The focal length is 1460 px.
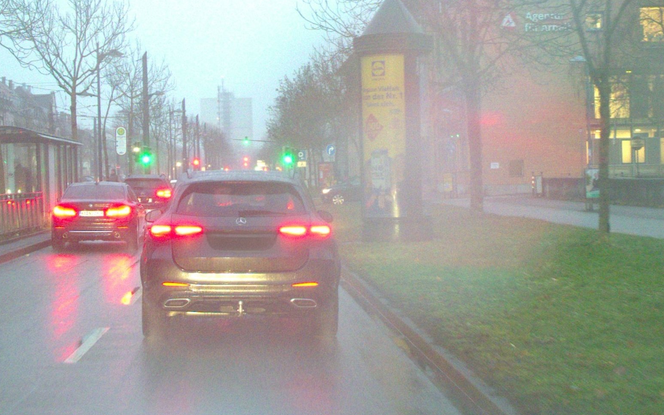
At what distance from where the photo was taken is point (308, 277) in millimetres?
12920

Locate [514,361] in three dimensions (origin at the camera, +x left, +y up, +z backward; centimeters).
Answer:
(-137, -115, -1100)

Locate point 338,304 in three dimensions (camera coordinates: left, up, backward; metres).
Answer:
(-0.06, -0.85, -12.92)

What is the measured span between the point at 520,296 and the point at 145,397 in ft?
17.1

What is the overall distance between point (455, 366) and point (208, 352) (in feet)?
8.61

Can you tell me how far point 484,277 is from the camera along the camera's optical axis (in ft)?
64.1

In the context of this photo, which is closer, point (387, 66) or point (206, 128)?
point (206, 128)

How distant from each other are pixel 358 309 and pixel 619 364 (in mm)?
2979

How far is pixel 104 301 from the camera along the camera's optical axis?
12.7 m

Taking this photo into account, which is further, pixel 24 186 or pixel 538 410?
pixel 24 186

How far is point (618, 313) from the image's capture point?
569 inches

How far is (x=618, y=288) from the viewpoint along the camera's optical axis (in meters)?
17.4

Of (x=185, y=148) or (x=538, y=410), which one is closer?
(x=538, y=410)

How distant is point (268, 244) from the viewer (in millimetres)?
12929

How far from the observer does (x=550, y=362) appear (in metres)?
10.7

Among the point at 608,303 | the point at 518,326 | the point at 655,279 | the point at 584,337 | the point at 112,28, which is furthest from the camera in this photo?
the point at 112,28

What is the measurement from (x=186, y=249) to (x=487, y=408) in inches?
164

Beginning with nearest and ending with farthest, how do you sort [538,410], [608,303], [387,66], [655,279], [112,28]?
[538,410], [608,303], [655,279], [387,66], [112,28]

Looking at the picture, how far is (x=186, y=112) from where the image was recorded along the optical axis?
12.9 meters

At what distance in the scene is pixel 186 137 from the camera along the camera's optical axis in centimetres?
1284

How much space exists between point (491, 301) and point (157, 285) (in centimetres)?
467

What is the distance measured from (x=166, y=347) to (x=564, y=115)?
217 ft

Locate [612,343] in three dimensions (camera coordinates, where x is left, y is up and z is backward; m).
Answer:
(-2.28, -1.10, -11.96)
